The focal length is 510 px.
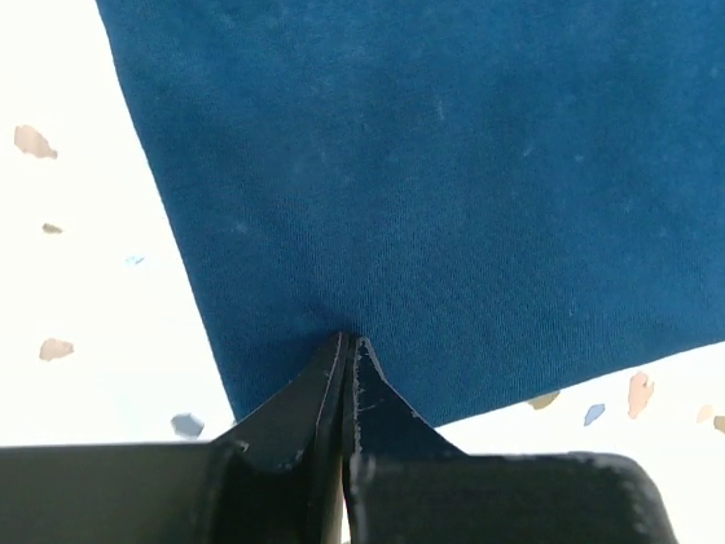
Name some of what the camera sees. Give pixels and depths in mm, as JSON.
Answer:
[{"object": "cloth", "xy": [470, 141], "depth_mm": 143}, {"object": "hem", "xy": [552, 386], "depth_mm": 171}]

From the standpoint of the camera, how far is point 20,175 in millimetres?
126

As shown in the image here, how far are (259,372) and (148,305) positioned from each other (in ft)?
0.12

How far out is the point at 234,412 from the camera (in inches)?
6.02

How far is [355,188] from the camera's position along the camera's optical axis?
0.465 ft

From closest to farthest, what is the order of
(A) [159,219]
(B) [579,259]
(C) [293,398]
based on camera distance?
(C) [293,398]
(A) [159,219]
(B) [579,259]

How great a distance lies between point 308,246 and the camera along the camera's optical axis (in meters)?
0.14

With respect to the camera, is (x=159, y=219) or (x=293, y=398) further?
(x=159, y=219)

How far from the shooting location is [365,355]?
0.408 ft

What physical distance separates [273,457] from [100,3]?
0.11 m

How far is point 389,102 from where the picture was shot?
0.450 feet

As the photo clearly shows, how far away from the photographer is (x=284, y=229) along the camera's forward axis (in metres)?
0.14

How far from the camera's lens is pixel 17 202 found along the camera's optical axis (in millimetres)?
128

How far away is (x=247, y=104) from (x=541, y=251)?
97 mm

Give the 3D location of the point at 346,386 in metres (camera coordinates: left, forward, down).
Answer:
(0.003, 0.104, 0.023)

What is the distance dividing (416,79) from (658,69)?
7.5 cm

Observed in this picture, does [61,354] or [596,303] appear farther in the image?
[596,303]

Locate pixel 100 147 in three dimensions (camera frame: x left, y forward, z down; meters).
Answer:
(0.066, 0.128, -0.032)
